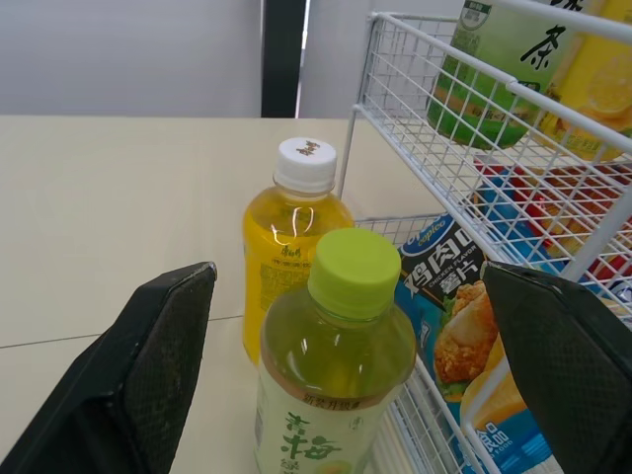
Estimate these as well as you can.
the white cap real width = 0.028 meters
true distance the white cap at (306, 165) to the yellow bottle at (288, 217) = 0.029 meters
